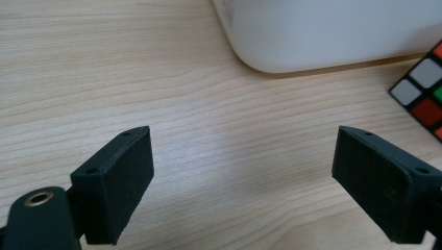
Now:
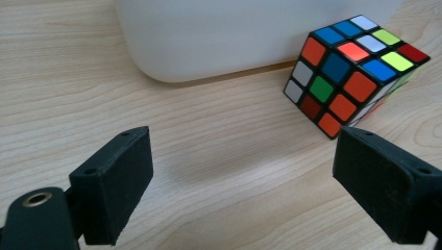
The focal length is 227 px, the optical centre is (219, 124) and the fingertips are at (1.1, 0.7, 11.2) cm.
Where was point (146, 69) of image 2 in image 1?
[246, 57]
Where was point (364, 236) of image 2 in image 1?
out of view
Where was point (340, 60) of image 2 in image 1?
out of view
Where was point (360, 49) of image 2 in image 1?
out of view
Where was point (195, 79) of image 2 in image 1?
[294, 71]
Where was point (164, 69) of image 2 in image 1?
[266, 59]
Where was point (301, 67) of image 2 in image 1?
[428, 65]
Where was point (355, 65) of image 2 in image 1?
out of view
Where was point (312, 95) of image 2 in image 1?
[435, 99]
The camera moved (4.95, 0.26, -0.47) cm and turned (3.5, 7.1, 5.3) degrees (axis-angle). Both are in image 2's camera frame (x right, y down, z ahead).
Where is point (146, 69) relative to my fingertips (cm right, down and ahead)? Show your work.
Match in image 1: (246, 57)
Lens distortion: small
Without the rotation = (246, 57) rotated by (-3.5, -7.1, -5.3) degrees = (212, 71)
Disparity in x = 212 − 146 = 66 px
Pixels from centre = 212 − 219 = -7 px
Depth = (focal length × move right − pixels from centre × move ahead) ÷ disparity = (227 × 4.95 − (-7) × (-0.47)) ÷ 66 = (1123.65 − 3.29) ÷ 66 = 1120.36 ÷ 66 = 17.0 cm
Right of the camera = (x − centre x) × depth ÷ focal length = (146 − 219) × 17.0 ÷ 227 = -5.5 cm
Down from the camera = (y − centre y) × depth ÷ focal length = (69 − 124) × 17.0 ÷ 227 = -4.1 cm
Offset = (right, down, depth) − fingertips = (-5.5, -4.1, 17.0) − (1.1, 0.7, 11.2) = (-6.6, -4.8, 5.8) cm
Is that point where the fingertips would close? no
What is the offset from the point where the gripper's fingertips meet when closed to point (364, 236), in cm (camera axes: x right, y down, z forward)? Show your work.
Match in image 1: out of view, so can't triangulate
Depth ≈ 12.9 cm
Right of the camera = (x − centre x) × depth ÷ focal length = (364 − 219) × 12.9 ÷ 227 = 8.2 cm
Down from the camera = (y − centre y) × depth ÷ focal length = (236 − 124) × 12.9 ÷ 227 = 6.4 cm
Offset = (right, down, depth) − fingertips = (8.2, 6.4, 12.9) − (1.1, 0.7, 11.2) = (7.1, 5.7, 1.7) cm
Is that point where the fingertips would close? no
